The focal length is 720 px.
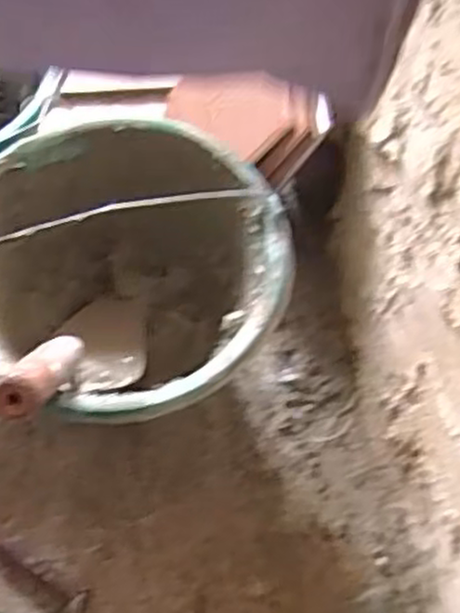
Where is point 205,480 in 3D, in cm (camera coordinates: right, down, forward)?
(-2.5, 15.6, 66.0)

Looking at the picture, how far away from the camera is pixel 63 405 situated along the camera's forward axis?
49.8 centimetres

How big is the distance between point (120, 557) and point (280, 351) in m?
0.25

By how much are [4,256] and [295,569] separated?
0.36m

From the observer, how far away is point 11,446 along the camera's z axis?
0.66m

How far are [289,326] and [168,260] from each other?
0.450 ft

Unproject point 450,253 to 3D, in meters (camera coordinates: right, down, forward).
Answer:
(0.135, -0.034, 0.483)

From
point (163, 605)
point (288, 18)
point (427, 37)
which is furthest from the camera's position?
point (163, 605)

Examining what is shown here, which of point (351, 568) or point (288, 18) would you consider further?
point (351, 568)

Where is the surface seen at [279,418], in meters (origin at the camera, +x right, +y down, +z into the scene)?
(0.042, 0.104, 0.696)

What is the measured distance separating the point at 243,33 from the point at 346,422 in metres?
0.54

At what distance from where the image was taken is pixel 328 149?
77.6 cm

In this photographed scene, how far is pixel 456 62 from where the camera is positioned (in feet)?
1.49

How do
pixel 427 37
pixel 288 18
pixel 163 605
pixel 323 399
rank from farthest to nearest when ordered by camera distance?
pixel 323 399, pixel 163 605, pixel 427 37, pixel 288 18

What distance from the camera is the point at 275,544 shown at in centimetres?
64.2

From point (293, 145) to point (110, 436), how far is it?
311mm

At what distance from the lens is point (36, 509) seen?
0.63 meters

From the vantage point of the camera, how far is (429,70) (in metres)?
0.49

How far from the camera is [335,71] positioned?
0.21 meters

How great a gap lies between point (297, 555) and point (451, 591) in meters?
0.16

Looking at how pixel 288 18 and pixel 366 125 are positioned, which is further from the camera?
pixel 366 125

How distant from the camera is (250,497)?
659mm

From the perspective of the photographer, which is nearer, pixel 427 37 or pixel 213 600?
pixel 427 37
